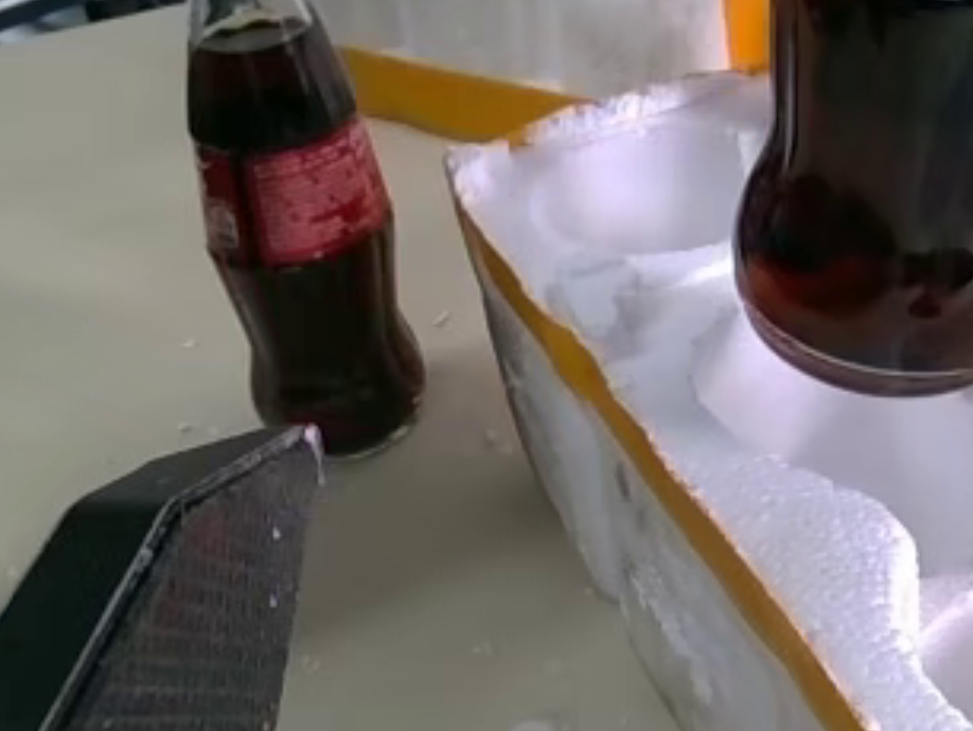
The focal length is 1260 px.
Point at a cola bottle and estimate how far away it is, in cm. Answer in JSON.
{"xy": [300, 217], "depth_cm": 34.6}
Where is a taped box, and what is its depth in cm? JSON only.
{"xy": [898, 614], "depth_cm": 20.3}
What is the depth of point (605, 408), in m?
0.27
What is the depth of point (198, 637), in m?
0.07
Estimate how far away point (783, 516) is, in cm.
22.4
